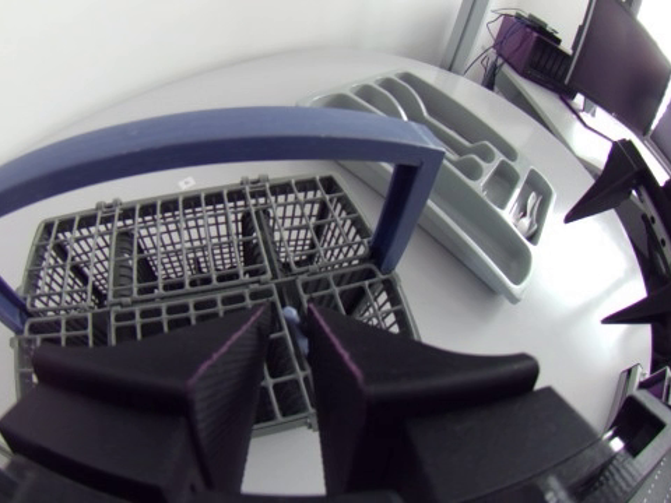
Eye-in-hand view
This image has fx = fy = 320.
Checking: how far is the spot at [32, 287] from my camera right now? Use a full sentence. The distance from the camera to the spot at [32, 287] is 123 mm.
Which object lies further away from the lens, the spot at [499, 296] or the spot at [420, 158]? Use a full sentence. Depth comparison of the spot at [499, 296] and the spot at [420, 158]: the farther is the spot at [499, 296].
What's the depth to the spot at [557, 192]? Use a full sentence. The distance between the camera and the spot at [557, 192] comes out to 506 mm.
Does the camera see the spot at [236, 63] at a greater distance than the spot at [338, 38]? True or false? False
